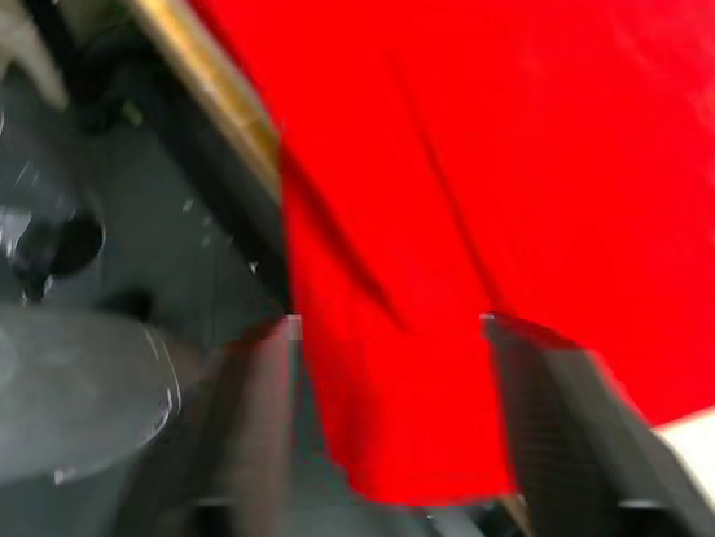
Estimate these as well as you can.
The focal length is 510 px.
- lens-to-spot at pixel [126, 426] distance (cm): 32.9
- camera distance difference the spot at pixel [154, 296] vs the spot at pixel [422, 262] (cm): 69.2
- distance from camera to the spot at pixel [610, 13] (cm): 21.3
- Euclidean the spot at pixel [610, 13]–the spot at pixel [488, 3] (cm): 5.3
